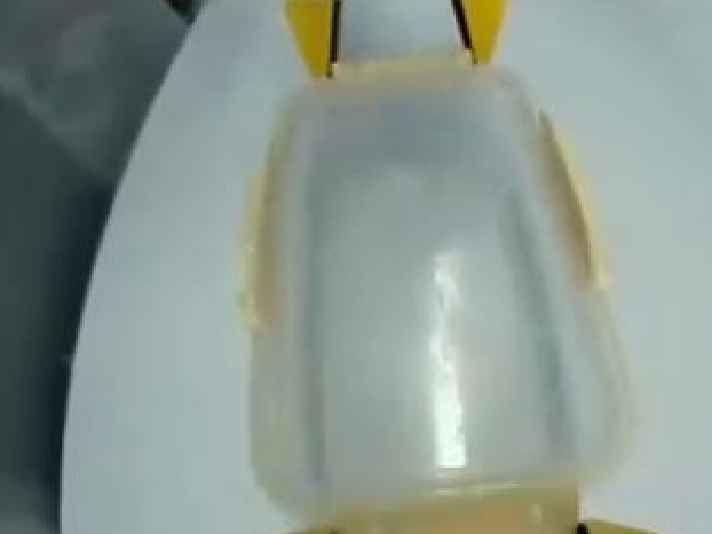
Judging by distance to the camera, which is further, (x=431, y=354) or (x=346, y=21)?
(x=346, y=21)

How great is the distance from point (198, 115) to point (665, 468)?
35.0cm

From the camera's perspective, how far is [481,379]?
7.39 inches

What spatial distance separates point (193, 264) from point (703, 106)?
13.70 inches

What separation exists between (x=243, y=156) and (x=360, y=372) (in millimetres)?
159

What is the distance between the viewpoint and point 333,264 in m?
0.231

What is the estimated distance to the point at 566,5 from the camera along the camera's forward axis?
34.3 centimetres

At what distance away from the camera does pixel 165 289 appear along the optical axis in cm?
25.1

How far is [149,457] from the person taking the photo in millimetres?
205

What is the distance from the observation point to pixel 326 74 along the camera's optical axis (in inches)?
8.33

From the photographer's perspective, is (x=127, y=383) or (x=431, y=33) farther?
(x=431, y=33)

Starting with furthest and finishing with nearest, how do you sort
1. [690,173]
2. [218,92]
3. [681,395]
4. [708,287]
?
[218,92], [690,173], [708,287], [681,395]

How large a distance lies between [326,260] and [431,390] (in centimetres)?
8.2

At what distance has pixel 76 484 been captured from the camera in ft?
0.669

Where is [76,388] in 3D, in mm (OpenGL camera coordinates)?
(-158, -62, -231)

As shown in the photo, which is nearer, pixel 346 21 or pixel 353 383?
pixel 353 383

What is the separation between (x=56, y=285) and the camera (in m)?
0.264

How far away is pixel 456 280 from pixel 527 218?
0.162ft

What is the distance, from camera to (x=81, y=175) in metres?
0.299

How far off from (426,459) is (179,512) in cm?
11.6

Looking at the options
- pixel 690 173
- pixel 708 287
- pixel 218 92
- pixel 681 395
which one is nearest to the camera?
pixel 681 395

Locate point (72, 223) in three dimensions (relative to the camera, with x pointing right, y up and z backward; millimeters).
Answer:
(-193, 32, -286)

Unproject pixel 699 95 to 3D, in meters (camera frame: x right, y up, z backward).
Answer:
(0.241, 0.133, -0.271)
